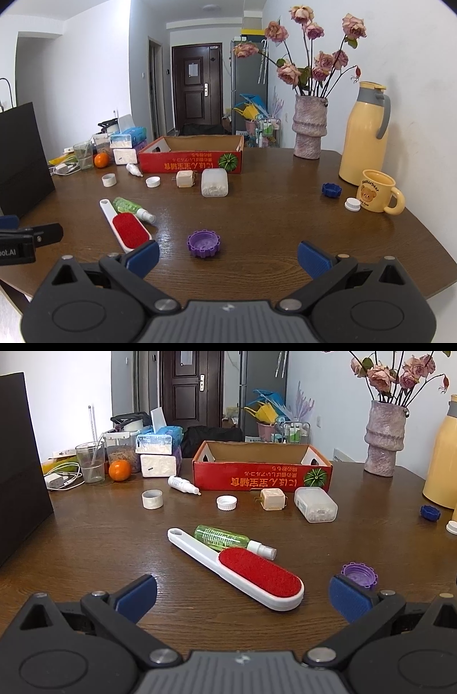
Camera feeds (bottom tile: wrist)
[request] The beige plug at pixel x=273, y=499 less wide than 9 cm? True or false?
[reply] true
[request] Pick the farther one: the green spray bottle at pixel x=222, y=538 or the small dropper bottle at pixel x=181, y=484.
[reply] small dropper bottle
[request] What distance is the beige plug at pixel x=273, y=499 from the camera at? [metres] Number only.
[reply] 0.555
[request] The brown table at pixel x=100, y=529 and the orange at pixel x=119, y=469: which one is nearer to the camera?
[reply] brown table
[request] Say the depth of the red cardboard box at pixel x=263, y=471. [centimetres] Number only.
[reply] 62.6
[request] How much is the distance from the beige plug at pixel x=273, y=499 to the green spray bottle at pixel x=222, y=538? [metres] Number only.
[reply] 0.180
